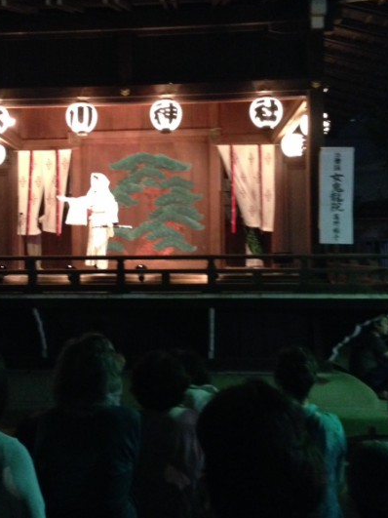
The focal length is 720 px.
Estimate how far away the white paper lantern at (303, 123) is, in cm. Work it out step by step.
Opposite edges: (304, 114), (304, 136)
Physical span ≈ 37.3 cm
Apparent span = 136 - 114 = 22 px
Depth = focal length · physical span / apparent span = 720 · 37.3 / 22 = 1220.7 cm
